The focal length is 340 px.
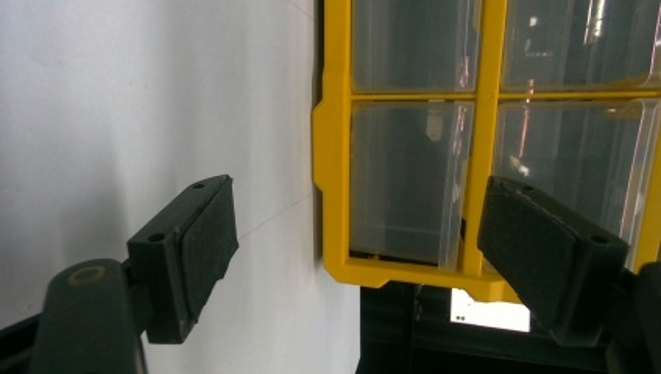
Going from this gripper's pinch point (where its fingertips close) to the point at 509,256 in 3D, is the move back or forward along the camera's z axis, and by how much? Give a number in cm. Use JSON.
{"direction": "back", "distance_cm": 2.2}

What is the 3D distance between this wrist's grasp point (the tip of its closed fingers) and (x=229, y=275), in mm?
75

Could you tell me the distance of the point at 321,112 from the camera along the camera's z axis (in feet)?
0.767

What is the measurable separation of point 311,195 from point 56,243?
177 mm

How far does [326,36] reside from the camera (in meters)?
0.227

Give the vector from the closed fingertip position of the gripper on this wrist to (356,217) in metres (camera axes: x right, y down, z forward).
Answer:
(0.011, 0.017, 0.143)

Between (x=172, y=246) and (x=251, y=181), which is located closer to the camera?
(x=172, y=246)

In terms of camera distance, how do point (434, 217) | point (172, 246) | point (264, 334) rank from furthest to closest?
point (434, 217), point (264, 334), point (172, 246)

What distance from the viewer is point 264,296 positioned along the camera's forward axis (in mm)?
187

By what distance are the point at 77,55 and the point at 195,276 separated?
2.43 inches

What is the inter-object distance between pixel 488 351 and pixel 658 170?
3.913 feet

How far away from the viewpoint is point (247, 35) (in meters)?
0.153

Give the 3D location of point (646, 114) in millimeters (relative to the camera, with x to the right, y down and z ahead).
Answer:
(178, -41, 189)

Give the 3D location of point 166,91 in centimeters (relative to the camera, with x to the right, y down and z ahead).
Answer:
(-5.3, -3.1, 11.0)

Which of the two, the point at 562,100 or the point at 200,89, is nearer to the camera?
the point at 200,89

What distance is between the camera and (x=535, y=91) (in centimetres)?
20.6

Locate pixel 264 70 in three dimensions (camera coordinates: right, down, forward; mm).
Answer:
(-33, -58, 171)

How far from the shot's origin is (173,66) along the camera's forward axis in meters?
0.112

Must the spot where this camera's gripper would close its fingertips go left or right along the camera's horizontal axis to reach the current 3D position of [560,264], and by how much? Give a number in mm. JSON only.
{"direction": "right", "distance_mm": 41}

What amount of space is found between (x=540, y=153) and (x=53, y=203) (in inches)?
9.37

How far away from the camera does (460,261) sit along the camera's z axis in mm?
233

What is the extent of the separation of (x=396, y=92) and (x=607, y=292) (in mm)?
181

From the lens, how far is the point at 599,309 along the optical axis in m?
0.069

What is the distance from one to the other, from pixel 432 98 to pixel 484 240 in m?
0.140

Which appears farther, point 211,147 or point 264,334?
point 264,334

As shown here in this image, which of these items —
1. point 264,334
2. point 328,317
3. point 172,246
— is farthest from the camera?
point 328,317

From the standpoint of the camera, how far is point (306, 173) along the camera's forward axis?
0.237 meters
